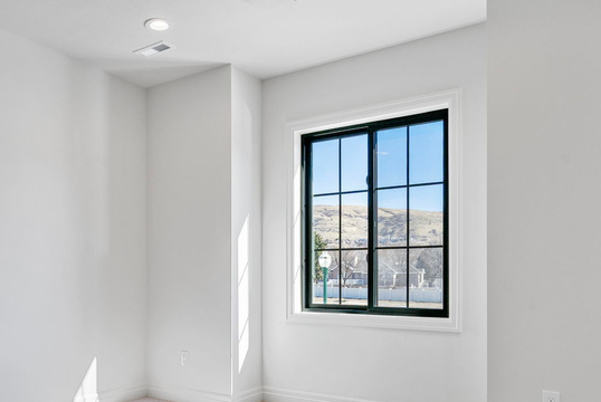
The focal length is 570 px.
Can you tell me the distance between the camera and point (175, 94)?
4.72 m

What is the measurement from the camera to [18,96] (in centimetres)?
366

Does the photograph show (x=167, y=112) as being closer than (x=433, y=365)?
No

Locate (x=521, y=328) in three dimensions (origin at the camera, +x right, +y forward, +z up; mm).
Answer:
(1138, 3171, -685)

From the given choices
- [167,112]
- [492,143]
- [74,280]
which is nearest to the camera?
[492,143]

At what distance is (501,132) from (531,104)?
0.62 feet

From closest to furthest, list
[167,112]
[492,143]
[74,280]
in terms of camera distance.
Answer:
1. [492,143]
2. [74,280]
3. [167,112]

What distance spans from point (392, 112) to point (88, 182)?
7.40 feet

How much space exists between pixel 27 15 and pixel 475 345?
137 inches

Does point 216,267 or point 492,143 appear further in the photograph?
point 216,267

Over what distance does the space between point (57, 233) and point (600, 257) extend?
3.25 m

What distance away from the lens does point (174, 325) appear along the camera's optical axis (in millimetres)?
4465

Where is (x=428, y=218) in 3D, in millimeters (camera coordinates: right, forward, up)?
(855, 4152, -137)

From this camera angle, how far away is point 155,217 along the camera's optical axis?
4668mm

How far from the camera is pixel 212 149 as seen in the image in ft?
14.6

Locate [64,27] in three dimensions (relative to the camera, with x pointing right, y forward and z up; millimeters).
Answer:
(-1511, 3620, 1104)

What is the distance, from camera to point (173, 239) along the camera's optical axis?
179 inches

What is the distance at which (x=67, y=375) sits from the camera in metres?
3.80

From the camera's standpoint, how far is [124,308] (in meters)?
4.39

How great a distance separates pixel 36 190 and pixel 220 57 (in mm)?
1643

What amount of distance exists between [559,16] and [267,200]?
2.27m

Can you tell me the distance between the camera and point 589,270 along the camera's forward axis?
3.06 meters
